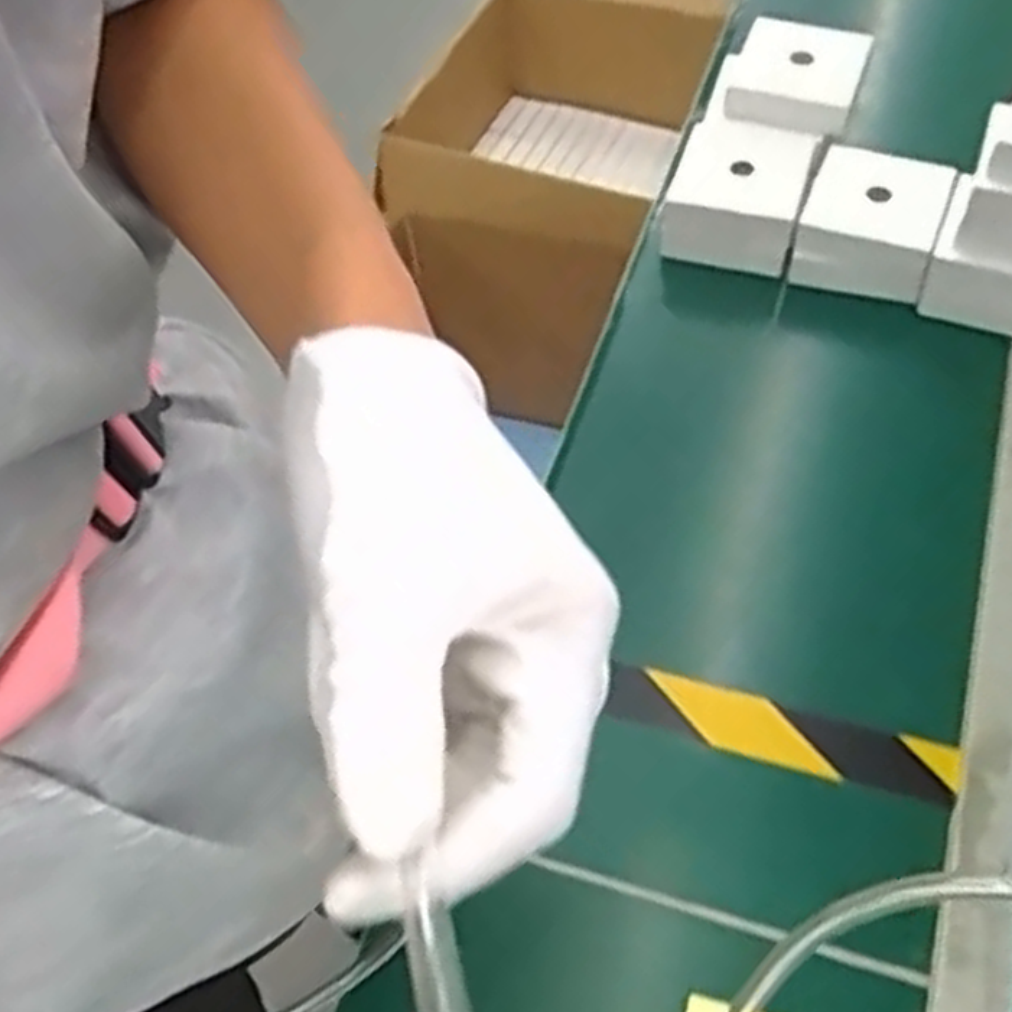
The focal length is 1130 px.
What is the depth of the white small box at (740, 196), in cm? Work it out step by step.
Edge pixels: (756, 123), (712, 268)
Actual span ≈ 12.7 cm
Span in pixels = √((756 - 712)² + (268 - 123)²) = 152 px
Depth = focal length · actual span / span in pixels = 1130 · 12.7 / 152 = 94.4 cm
